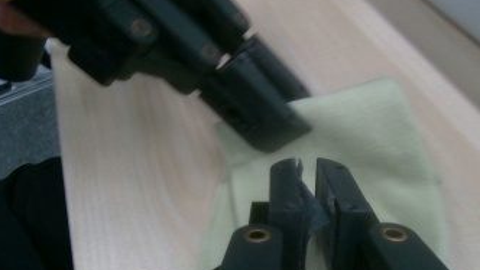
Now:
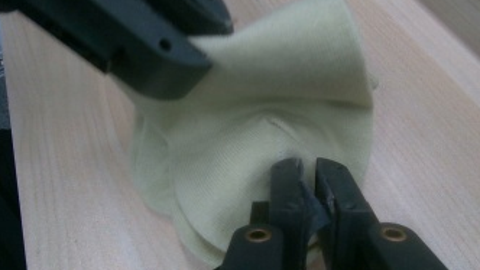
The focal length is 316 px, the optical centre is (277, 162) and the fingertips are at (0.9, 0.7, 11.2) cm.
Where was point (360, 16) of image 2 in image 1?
[405, 93]
